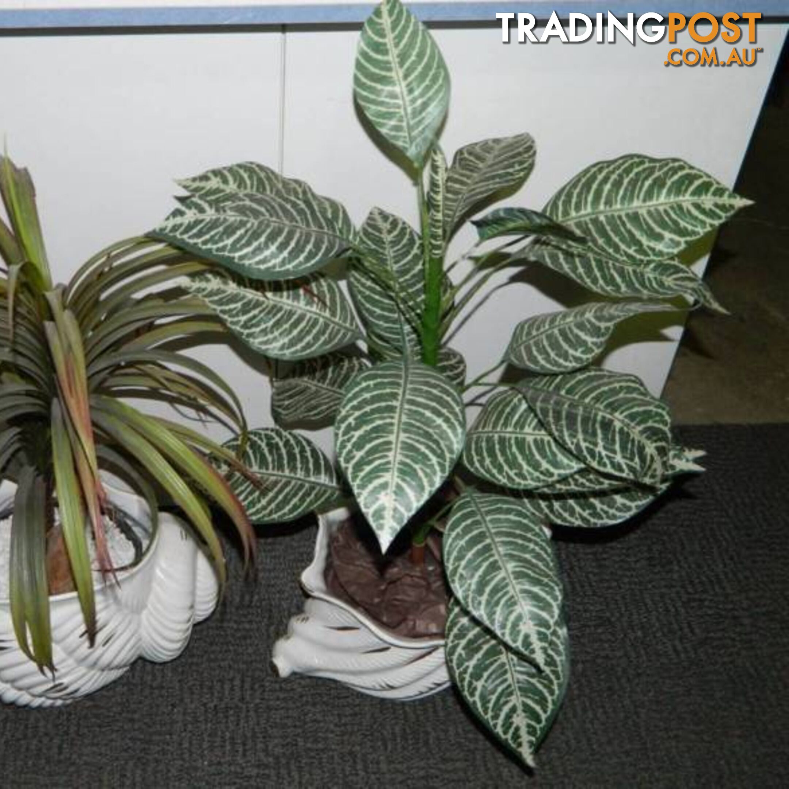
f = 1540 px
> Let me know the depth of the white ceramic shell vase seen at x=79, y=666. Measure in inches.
50.6in
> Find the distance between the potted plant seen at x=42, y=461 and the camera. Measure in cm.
122.9cm
